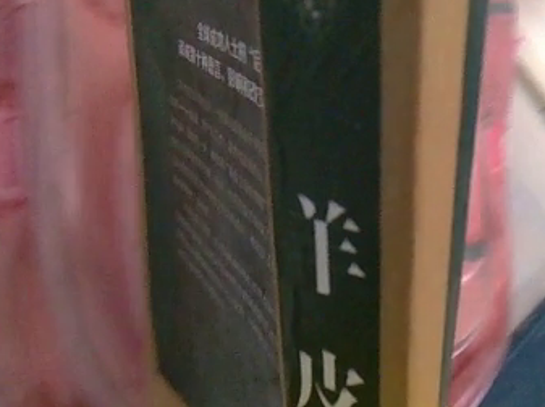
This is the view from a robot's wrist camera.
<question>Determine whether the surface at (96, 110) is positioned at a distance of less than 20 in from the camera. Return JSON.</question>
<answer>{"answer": true}</answer>
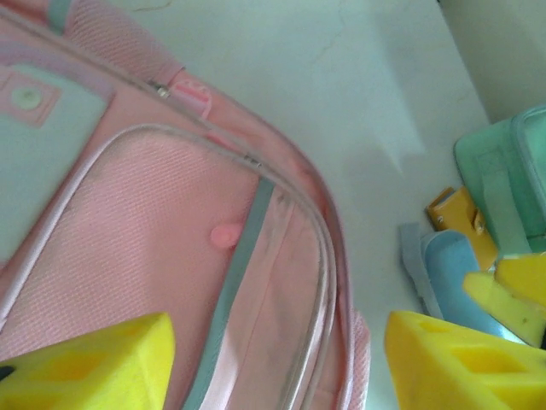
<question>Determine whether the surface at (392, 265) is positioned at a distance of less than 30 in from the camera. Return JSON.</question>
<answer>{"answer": true}</answer>
